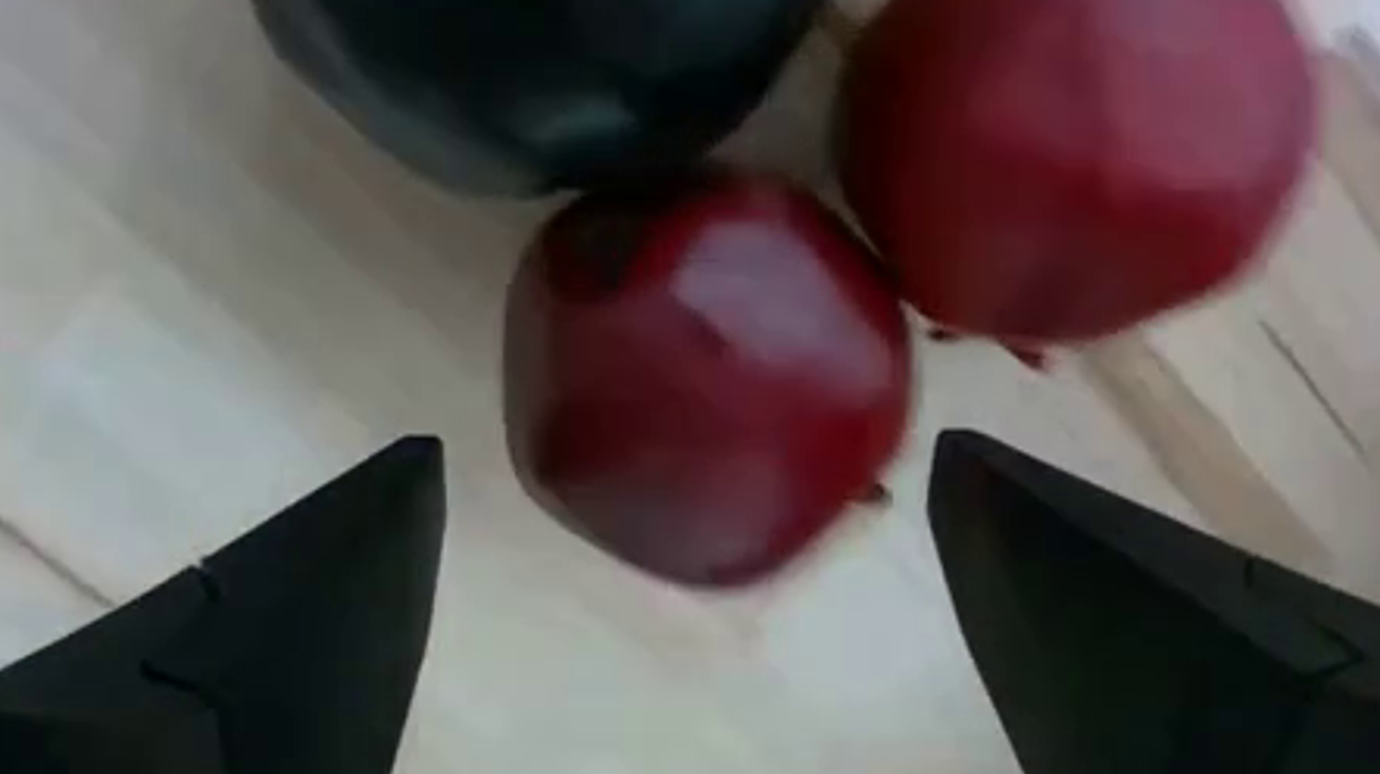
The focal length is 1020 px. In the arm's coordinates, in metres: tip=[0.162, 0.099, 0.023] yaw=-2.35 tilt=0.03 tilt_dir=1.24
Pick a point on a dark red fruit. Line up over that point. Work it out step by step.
Dark red fruit: at (704, 316)
Where the gripper would land: (709, 486)
Gap right in the image ≈ -0.002 m
Gap up in the image ≈ 0.022 m
Image right, in the arm's axes = (cos(yaw), sin(yaw)) = (cos(-2.35), sin(-2.35)) = (-0.703, -0.711)
Image up, in the arm's axes = (-sin(yaw), cos(yaw)) = (0.711, -0.703)
Move = gap right × image right + gap up × image up = -0.002 × (-0.703, -0.711) + 0.022 × (0.711, -0.703) = (0.017, -0.014) m
New position = tip + move = (0.162, 0.099) + (0.017, -0.014) = (0.179, 0.085) m
Distance to move = √(0.017² + (-0.014)²) = 0.022 m
Lined up before the move (within 0.02 m)? 0.022 ≥ 0.02, so no
